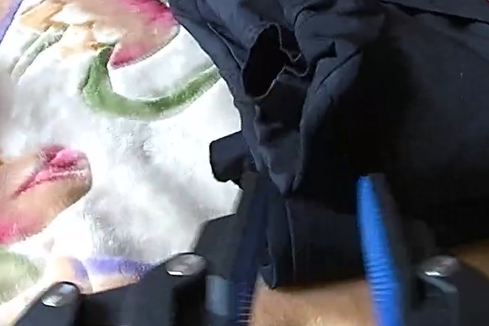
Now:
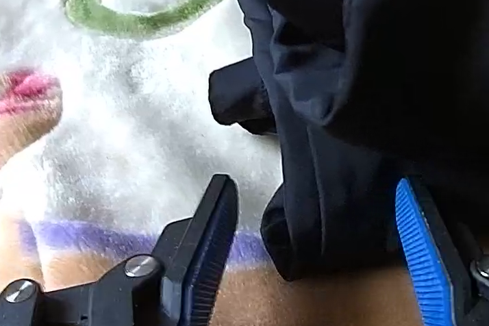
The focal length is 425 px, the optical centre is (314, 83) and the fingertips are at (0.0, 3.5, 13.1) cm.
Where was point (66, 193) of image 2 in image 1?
[106, 237]
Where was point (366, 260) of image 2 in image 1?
[335, 275]
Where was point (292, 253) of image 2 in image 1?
[273, 270]
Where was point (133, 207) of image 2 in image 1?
[158, 245]
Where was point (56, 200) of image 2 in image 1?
[99, 242]
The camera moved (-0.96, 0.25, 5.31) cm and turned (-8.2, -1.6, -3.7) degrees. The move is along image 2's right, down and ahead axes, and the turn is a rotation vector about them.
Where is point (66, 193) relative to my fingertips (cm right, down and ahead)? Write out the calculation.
Match in image 1: (106, 237)
Lens distortion: significant, but it mostly cancels in the depth
With the camera's turn undone = (106, 237) rotated by (8.2, 1.6, 3.7) degrees = (121, 157)
Disparity in x = 121 - 66 = 55 px
Pixels from centre = 121 - 314 = -193 px
Depth = (focal length * move right - pixels from centre * move ahead) / disparity = (425 * (-0.96) - (-193) * 5.31) / 55 = (-408 - (-1024.83)) / 55 = 616.83 / 55 = 11.2 cm
Right of the camera: about -7.7 cm
Down from the camera: about 3.4 cm
Offset = (right, down, depth) - fingertips = (-7.7, 3.4, 11.2) - (0.0, 3.5, 13.1) = (-7.7, -0.1, -1.9) cm
Would closing now pinch that exact spot? no
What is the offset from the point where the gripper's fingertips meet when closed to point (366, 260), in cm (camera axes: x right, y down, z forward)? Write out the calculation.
Match in image 1: (335, 275)
Lens distortion: too large to triangulate
Depth: about 11.5 cm
Right of the camera: about 1.5 cm
Down from the camera: about 5.1 cm
Offset = (right, down, depth) - fingertips = (1.5, 5.1, 11.5) - (0.0, 3.5, 13.1) = (1.5, 1.6, -1.6) cm
Would closing now pinch that exact spot? maybe
